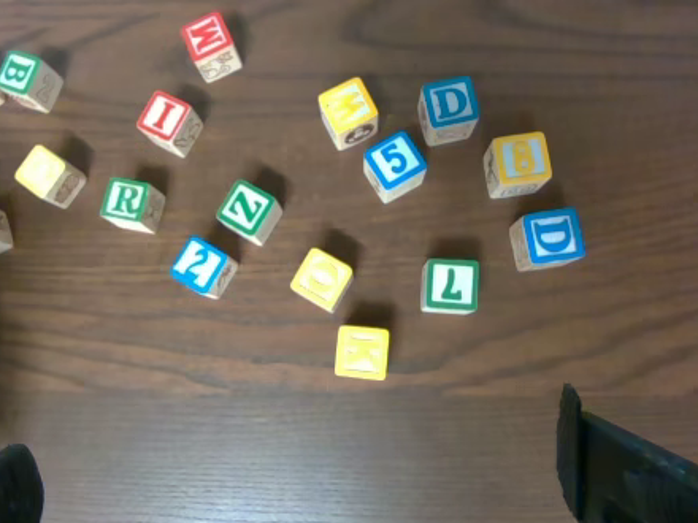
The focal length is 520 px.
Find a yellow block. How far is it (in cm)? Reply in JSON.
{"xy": [362, 341], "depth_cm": 31.0}
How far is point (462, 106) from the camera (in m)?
0.319
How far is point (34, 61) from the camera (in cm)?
37.2
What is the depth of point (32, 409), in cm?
37.1
